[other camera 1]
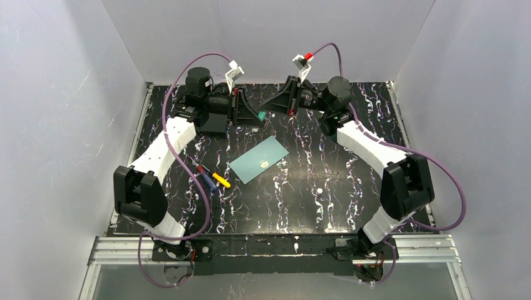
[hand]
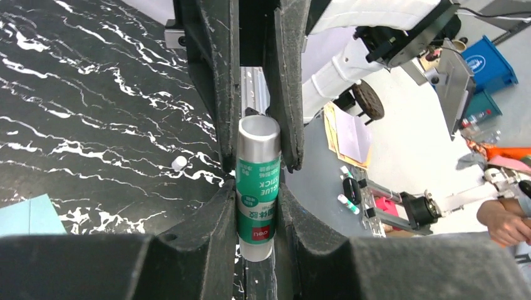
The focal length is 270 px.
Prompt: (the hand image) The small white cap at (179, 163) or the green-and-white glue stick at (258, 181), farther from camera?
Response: the small white cap

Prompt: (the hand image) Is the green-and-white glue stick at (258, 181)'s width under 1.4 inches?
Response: yes

